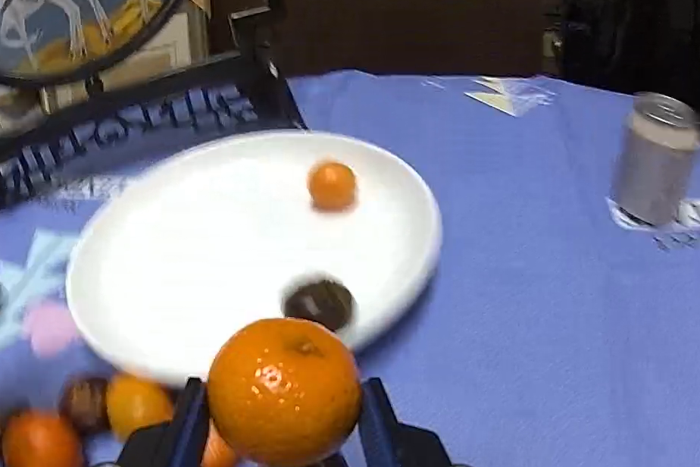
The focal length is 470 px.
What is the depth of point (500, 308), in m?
0.259
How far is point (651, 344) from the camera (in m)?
0.210
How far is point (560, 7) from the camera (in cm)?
77.4
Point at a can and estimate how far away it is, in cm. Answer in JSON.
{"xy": [662, 142], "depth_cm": 23.5}
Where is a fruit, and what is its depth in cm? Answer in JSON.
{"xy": [283, 392], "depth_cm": 10.4}
